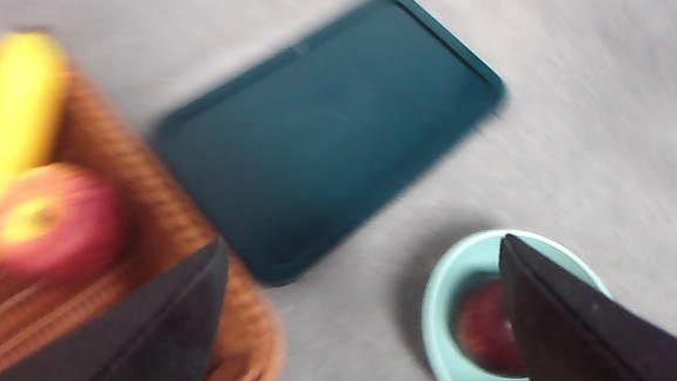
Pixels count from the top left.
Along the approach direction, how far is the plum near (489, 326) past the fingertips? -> roughly 151 millimetres
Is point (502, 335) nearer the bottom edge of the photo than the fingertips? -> yes
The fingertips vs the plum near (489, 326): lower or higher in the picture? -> higher
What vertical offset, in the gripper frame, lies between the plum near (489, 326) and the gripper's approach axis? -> 153 millimetres down
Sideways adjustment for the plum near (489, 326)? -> 72 millimetres right
